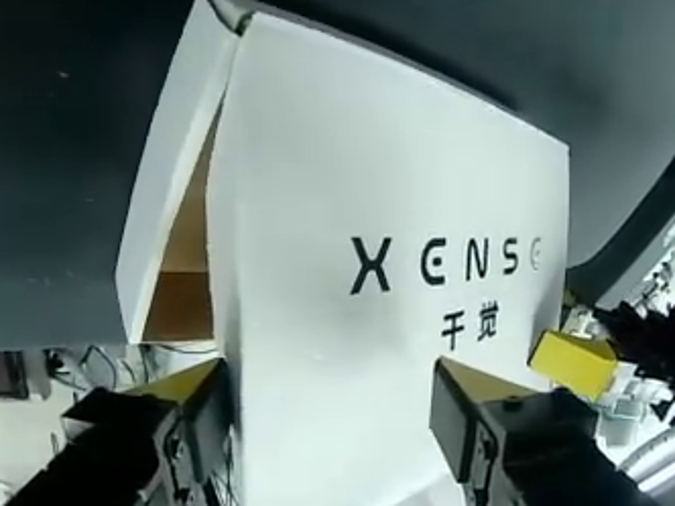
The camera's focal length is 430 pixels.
Question: Report the depth value at the lid at (373,181).
Answer: About 127 mm.

Question: Report the depth value at the point at (322,51).
Answer: About 112 mm.

Question: Report the depth value at the point at (259,303).
Answer: About 108 mm.

